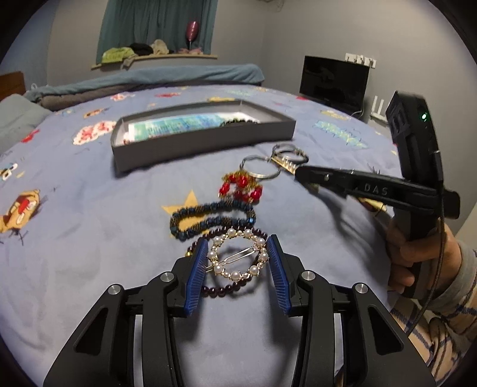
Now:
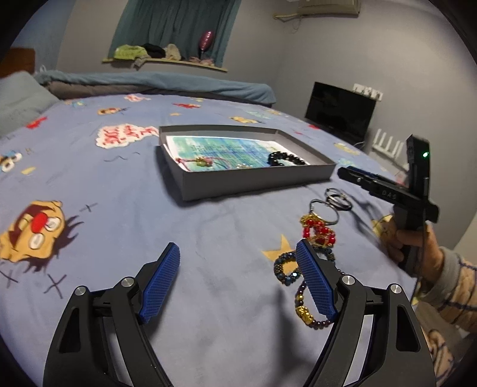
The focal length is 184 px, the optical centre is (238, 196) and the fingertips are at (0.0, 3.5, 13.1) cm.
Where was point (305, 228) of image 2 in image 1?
[223, 184]
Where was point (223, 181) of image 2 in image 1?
[152, 150]
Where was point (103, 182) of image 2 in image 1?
[68, 170]
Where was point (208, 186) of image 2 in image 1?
[137, 157]
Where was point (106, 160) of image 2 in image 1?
[76, 153]
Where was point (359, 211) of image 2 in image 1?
[314, 164]
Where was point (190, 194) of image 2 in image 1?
[122, 166]
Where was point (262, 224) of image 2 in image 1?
[176, 183]
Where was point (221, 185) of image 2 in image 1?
[150, 154]
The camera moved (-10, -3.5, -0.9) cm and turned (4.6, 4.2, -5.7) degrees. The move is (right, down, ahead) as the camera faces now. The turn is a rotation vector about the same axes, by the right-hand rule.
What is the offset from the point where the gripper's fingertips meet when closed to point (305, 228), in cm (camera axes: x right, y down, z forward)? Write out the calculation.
In image 1: (223, 184)
Lens distortion: small
Corrected for the turn = (223, 184) rotated by (-4.6, -4.2, 5.7) degrees = (210, 197)
Shift in x = 210 - 305 = -95 px
Pixels from centre = 210 - 238 = -28 px
Depth = (focal length * move right - pixels from centre * move ahead) / shift = (184 * (-10) - (-28) * (-0.9)) / (-95) = (-1840 - 25.2) / (-95) = -1865.2 / (-95) = 19.6 cm
Right of the camera ~ 7.5 cm
Down from the camera ~ 3.7 cm
Offset = (right, down, depth) - fingertips = (7.5, 3.7, 19.6) - (0.0, 3.5, 13.1) = (7.5, 0.2, 6.5) cm
Between the fingers? no
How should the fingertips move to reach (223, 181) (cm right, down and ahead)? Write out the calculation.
In image 1: (152, 150)
Lens distortion: too large to triangulate
Estimated depth ~ 20.0 cm
Right of the camera = (x - centre x) * depth / focal length = (223 - 238) * 20.0 / 184 = -1.6 cm
Down from the camera = (y - centre y) * depth / focal length = (181 - 196) * 20.0 / 184 = -1.6 cm
Offset = (right, down, depth) - fingertips = (-1.6, -1.6, 20.0) - (0.0, 3.5, 13.1) = (-1.6, -5.1, 6.9) cm
Between the fingers? no
